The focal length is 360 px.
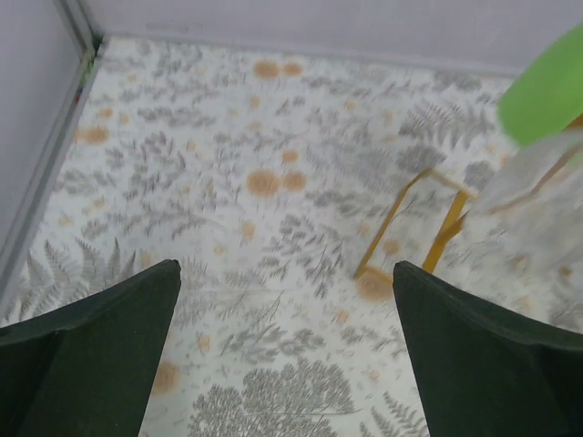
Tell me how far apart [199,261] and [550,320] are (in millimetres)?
405

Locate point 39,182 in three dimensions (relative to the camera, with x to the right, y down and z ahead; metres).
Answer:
(-0.303, -0.049, 0.417)

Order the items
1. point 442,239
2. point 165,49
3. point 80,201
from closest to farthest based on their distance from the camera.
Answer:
point 442,239 → point 80,201 → point 165,49

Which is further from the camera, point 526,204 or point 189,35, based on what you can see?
point 189,35

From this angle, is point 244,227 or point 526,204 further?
point 244,227

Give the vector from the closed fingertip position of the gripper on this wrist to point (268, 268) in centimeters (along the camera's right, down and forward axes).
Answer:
(-2.5, 3.1, 24.7)

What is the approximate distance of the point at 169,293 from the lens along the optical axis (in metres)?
0.138

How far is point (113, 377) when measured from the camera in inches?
3.73

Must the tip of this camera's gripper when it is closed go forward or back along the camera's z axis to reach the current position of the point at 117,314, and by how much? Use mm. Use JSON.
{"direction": "back", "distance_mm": 52}

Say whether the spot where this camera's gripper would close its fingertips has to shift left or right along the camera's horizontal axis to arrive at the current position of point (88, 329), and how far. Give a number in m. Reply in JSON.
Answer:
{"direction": "left", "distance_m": 0.045}

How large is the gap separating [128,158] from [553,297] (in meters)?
0.542

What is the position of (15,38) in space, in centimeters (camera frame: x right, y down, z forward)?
(-33.2, -22.0, 41.9)

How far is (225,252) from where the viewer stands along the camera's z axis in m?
0.399

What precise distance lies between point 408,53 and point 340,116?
0.191 metres

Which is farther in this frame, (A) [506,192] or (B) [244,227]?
(B) [244,227]

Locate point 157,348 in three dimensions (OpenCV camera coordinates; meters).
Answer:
(-0.049, 0.044, 0.125)

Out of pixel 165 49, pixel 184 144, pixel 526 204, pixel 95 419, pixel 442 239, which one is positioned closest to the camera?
pixel 95 419

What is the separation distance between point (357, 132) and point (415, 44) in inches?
8.06

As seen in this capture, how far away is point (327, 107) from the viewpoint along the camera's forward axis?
1.687 feet

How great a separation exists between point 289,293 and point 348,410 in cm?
12.8

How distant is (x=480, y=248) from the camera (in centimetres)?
43.4

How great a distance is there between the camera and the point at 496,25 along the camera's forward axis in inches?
21.10

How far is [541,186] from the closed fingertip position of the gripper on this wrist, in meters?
0.156

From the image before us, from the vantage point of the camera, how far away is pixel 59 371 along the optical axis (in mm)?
73

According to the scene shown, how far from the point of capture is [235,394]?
336 millimetres

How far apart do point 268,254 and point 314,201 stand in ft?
0.299

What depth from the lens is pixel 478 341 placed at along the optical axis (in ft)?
0.276
